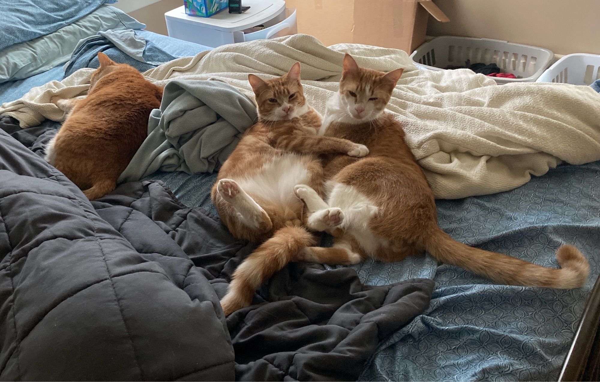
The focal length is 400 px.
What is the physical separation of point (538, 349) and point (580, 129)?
0.89m

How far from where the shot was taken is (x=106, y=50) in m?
2.32

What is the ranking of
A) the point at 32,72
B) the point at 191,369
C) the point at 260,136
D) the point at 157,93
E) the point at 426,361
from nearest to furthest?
the point at 191,369 < the point at 426,361 < the point at 260,136 < the point at 157,93 < the point at 32,72

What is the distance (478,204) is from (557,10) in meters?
2.03

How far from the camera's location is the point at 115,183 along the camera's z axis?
62.0 inches

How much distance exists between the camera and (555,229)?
1190 mm

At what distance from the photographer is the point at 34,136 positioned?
179 centimetres

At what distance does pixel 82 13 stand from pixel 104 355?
102 inches

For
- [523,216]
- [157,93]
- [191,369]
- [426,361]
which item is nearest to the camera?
[191,369]

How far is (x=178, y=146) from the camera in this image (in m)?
1.63

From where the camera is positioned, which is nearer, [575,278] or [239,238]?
[575,278]

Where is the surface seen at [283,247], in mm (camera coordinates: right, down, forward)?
(-49, 166, 1158)

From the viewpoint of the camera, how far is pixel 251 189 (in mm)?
1381

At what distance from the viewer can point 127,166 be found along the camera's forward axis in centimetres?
162

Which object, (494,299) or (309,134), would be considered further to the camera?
(309,134)

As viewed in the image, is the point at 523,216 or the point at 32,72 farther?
the point at 32,72

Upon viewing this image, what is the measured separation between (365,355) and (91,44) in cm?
238

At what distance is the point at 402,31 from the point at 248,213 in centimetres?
220

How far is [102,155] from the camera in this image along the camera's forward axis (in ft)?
5.05

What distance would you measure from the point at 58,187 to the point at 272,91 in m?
0.84

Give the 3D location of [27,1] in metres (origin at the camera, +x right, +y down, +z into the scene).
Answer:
(-1.65, -1.15, 2.40)

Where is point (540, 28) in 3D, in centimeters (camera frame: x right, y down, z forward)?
(162, -110, 267)

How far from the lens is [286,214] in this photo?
1.35m
